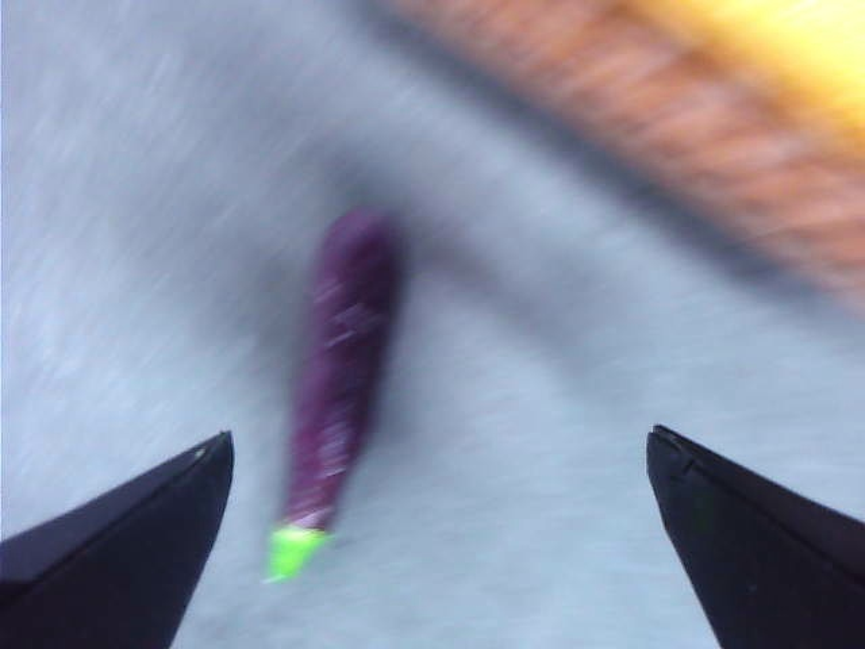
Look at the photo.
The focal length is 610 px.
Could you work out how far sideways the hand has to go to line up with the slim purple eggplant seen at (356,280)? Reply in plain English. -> About 4.0 cm left, I think.
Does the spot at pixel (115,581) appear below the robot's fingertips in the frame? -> Yes.
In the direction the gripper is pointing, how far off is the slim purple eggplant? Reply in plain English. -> About 15.8 cm, forward only.
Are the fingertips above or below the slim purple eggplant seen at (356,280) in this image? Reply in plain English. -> The fingertips appear below the slim purple eggplant seen at (356,280) in the image.
